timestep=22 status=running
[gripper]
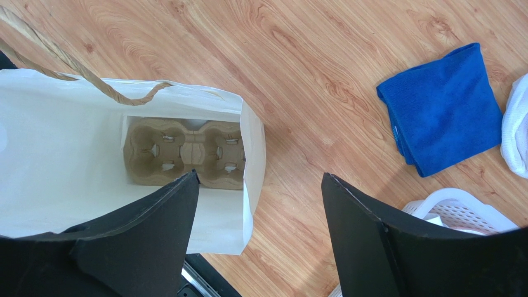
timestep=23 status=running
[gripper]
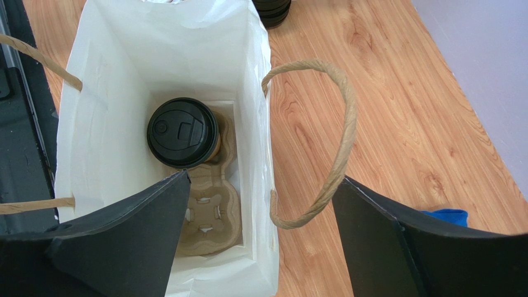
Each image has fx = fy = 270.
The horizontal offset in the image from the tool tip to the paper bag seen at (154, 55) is ten centimetres to the left.
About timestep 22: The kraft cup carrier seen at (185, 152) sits twenty-five centimetres from the gripper's fingertips.
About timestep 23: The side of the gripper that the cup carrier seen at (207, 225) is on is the left.
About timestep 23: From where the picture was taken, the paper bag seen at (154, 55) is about twenty-five centimetres away.
